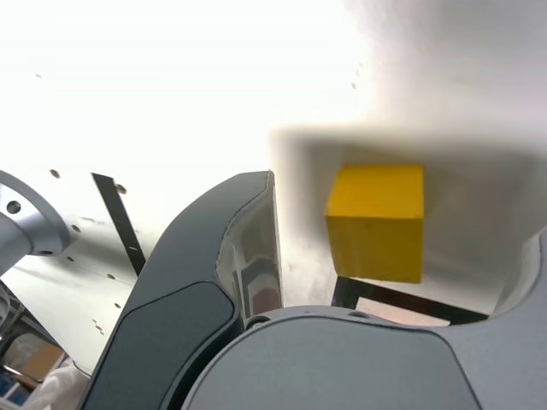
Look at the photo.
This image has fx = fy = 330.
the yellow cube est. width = 3.8 centimeters.
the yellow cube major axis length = 5.5 centimeters.
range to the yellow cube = 14.2 centimeters.
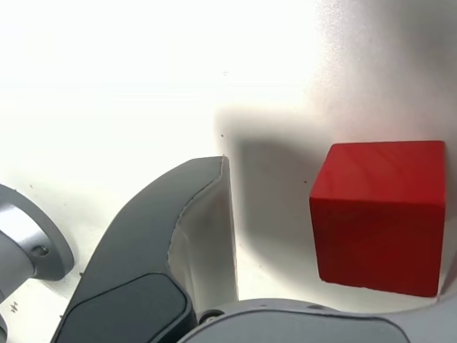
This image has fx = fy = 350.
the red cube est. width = 3.9 centimeters.
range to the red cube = 11.2 centimeters.
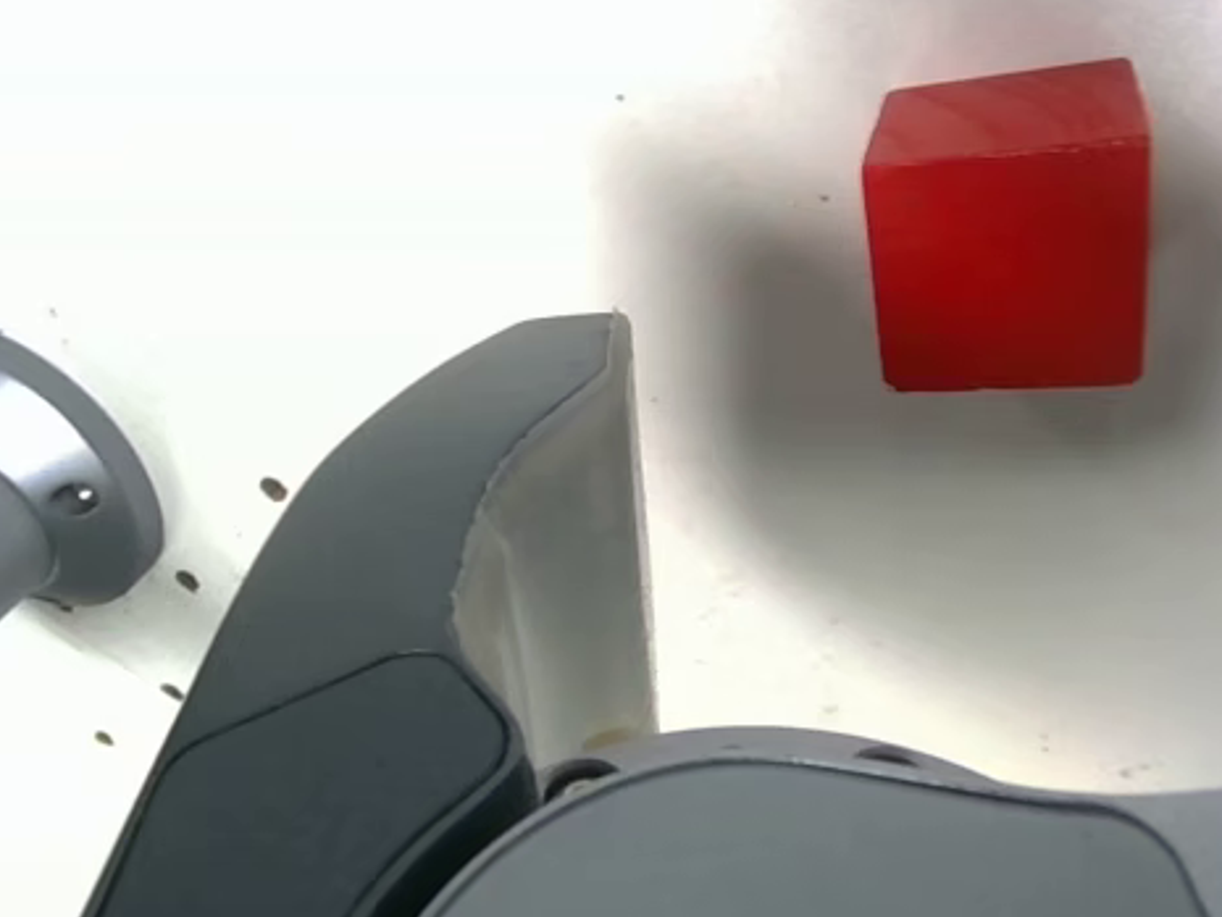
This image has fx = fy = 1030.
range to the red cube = 14.9 centimeters.
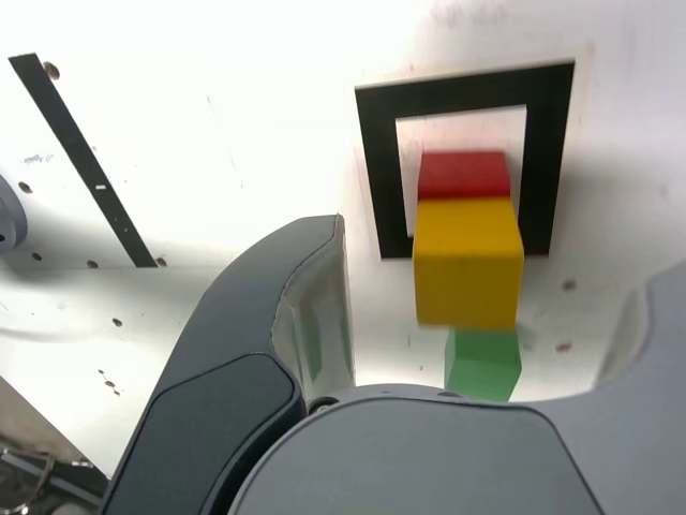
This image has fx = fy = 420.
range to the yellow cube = 15.8 centimeters.
